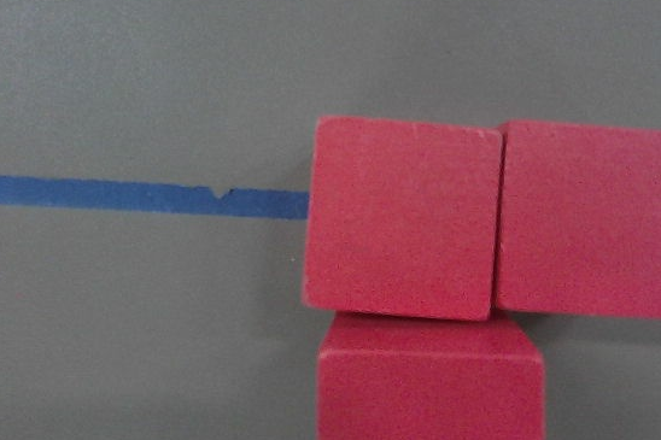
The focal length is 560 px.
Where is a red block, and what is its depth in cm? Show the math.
Position in the image: (415, 391)
Edges: (319, 388), (543, 388)
Size in the image = 543 − 319 = 224 px
Physical size ≈ 5.2 cm
Distance = focal length × physical size / size in the image = 560 × 5.2 / 224 = 13.0 cm
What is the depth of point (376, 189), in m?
0.15
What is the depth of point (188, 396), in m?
0.19
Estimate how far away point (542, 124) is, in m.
0.15
